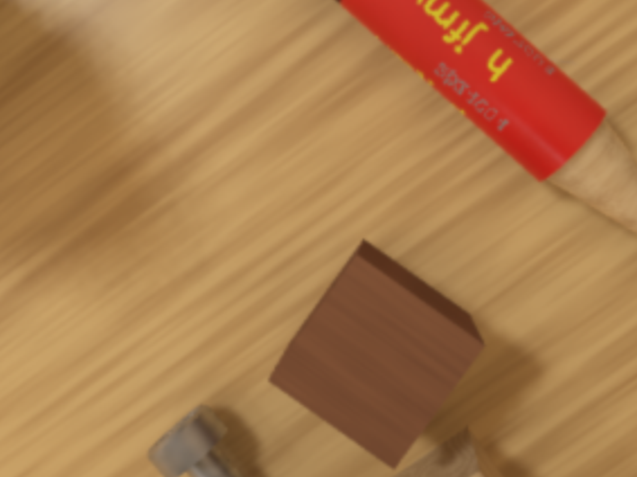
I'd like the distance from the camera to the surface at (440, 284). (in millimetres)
161 mm
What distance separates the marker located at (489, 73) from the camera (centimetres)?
13.8 cm
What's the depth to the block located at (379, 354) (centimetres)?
13.6 cm
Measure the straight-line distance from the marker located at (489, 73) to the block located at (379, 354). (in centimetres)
5.4 cm
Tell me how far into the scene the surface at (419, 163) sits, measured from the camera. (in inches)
6.3 in
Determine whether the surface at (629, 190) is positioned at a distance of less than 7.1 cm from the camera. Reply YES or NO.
NO
